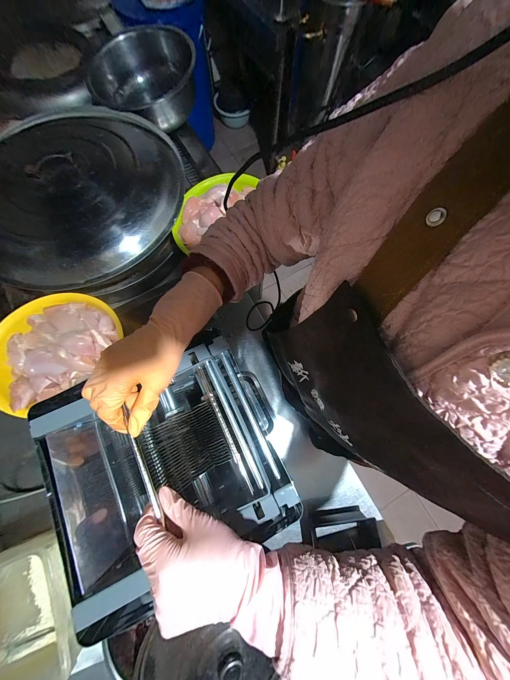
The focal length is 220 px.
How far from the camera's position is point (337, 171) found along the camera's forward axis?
18.6cm

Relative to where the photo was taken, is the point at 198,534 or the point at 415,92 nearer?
the point at 415,92

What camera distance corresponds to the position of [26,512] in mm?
546

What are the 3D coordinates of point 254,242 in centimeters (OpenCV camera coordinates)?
(-0.1, -13.6, 30.4)

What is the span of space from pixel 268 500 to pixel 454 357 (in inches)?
10.51

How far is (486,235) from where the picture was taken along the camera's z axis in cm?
11.5

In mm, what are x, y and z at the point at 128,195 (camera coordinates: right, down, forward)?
(-341, -390, 585)

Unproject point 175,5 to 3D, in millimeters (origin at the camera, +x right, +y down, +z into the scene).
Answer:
(-471, -1980, 1289)

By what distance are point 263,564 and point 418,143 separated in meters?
0.347

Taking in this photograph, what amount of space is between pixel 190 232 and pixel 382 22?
3.783 ft

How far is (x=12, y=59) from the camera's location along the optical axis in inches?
38.38

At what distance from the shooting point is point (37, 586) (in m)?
0.422

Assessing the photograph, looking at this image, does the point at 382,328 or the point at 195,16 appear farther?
the point at 195,16

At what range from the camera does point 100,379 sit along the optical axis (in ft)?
0.720

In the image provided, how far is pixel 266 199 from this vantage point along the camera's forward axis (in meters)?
0.273

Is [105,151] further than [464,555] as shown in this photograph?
Yes

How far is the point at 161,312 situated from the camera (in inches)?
10.22

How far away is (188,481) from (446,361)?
336 mm

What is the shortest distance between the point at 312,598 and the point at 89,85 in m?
1.614

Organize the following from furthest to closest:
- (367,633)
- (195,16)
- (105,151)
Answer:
(195,16) → (105,151) → (367,633)

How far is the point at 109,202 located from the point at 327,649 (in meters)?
0.848

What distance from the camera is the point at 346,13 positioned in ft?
2.854

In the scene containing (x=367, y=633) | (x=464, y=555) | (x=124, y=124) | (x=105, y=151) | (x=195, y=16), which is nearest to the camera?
(x=367, y=633)
